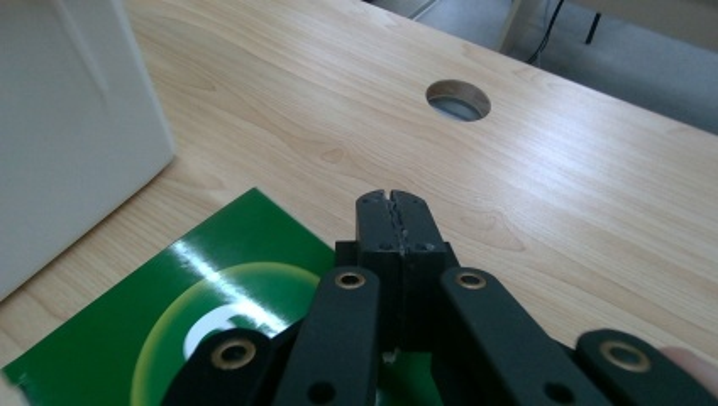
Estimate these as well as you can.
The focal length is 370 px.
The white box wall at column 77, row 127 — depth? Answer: Roughly 151 millimeters from the viewpoint.
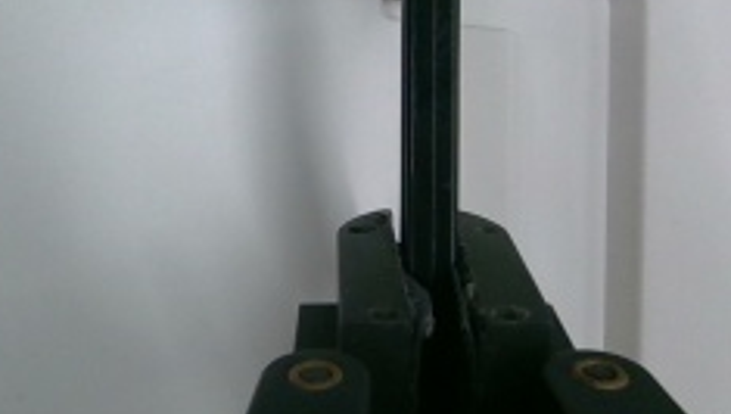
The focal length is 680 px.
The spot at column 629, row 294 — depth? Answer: Roughly 181 millimeters from the viewpoint.
